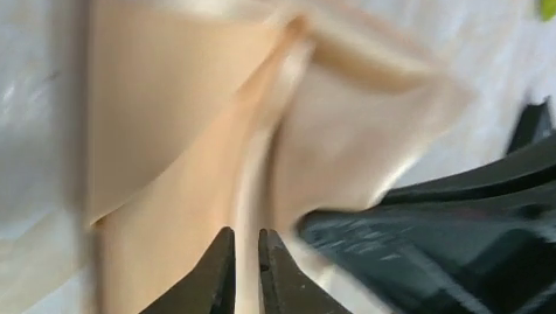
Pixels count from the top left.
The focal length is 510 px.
Would you say the spot at pixel (x=376, y=217) or the spot at pixel (x=507, y=145) is farther from the camera?
Answer: the spot at pixel (x=507, y=145)
What's the range from the camera to the spot at pixel (x=194, y=221)? Round it.
Answer: around 7 inches
If I drew a straight line from the spot at pixel (x=396, y=29) to the spot at pixel (x=507, y=145), how long would it be? Round it.
Answer: around 12 inches
whether the spot at pixel (x=396, y=29) is farther from the viewer than the spot at pixel (x=310, y=43)
Answer: yep
Which sits in front relative to the camera, the spot at pixel (x=200, y=295) or the spot at pixel (x=98, y=272)?
Answer: the spot at pixel (x=200, y=295)
